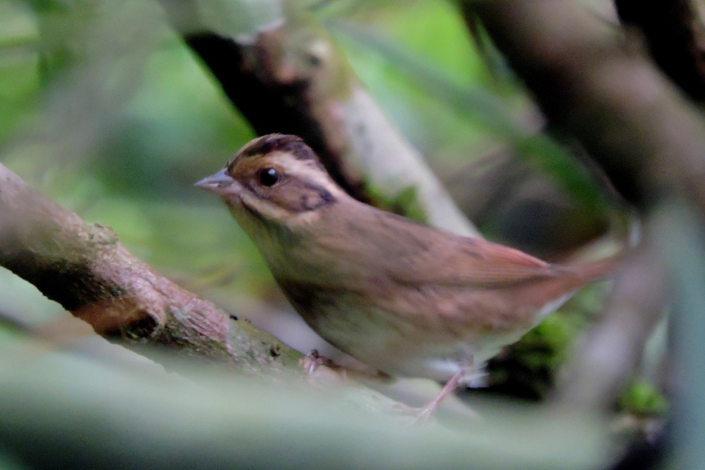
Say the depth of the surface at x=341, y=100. Around 39.8 centimeters.
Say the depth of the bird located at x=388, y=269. Around 33.2 centimeters.
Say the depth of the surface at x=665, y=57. Around 38.4 centimeters.
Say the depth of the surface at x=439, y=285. Around 35.0 centimeters.
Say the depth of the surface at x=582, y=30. Around 37.7 centimeters.
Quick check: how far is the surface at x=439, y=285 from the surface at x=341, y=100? Around 8.5 centimeters.
